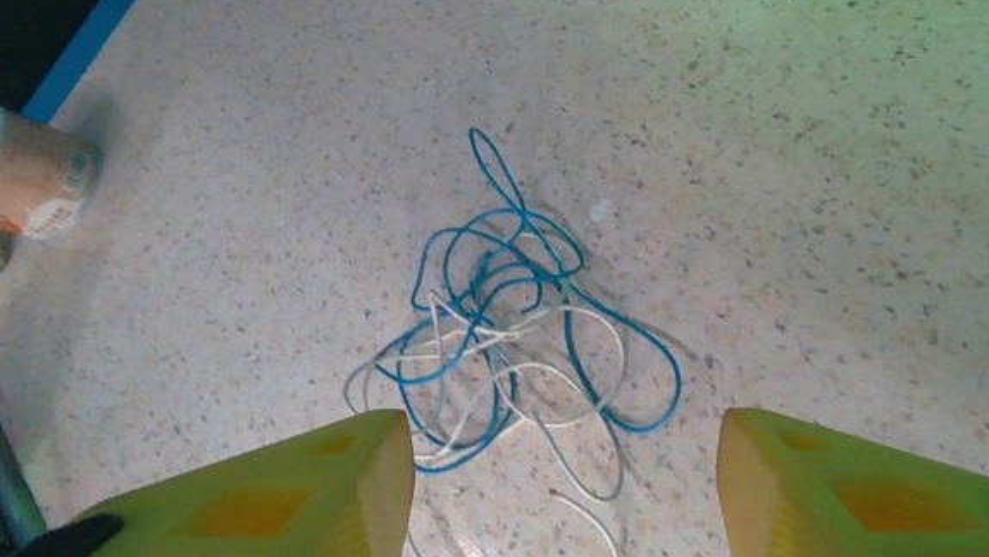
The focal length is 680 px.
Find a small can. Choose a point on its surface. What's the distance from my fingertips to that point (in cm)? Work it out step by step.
Where the fingertips would meet: pixel (563, 444), depth: about 9.3 cm
Small can: pixel (47, 168), depth: about 42.0 cm
Forward = object depth - fingertip depth = 42.0 - 9.3 = 32.7 cm
Right of the fingertips: about -32.0 cm
Down from the fingertips: about -5.0 cm
Straight-line distance = sqrt(forward^2 + right^2 + down^2) = sqrt(32.7^2 + (-32.0)^2 + (-5.0)^2) = 46.0 cm
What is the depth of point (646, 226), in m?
0.26
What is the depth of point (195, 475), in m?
0.07
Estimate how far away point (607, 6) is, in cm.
30.6
